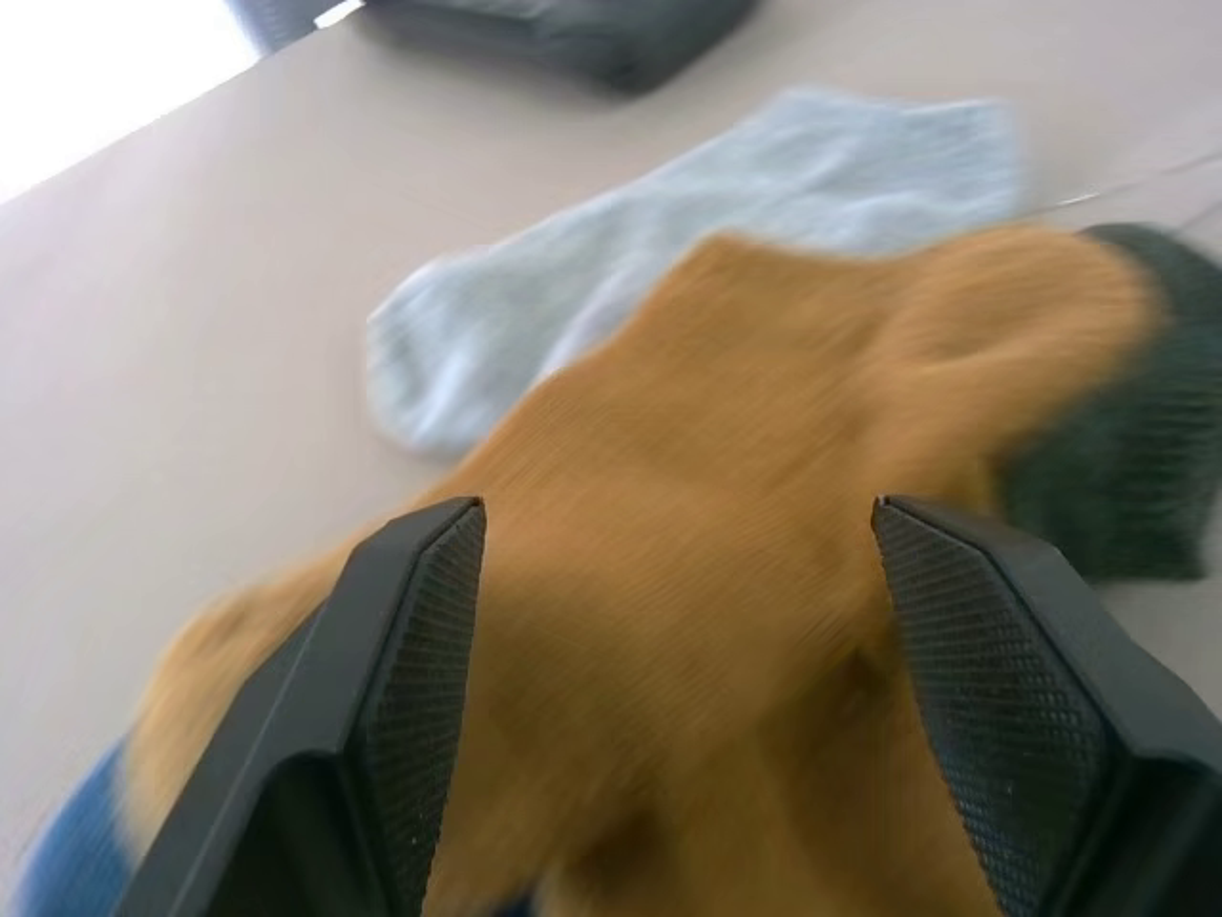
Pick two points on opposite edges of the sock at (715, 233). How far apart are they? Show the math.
Real span ≈ 19.0 cm
Edge pixels: (369, 384), (1003, 109)
Span in the image = √((1003 - 369)² + (384 - 109)²) = 691 px
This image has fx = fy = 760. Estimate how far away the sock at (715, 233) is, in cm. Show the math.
Depth = focal length · real span / span in the image = 760 · 19.0 / 691 = 20.9 cm
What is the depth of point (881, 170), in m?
0.198
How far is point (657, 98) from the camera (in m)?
0.272
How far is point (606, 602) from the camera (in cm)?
10.0
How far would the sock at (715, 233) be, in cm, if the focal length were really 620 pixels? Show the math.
Depth = focal length · real span / span in the image = 620 · 19.0 / 691 = 17.0 cm
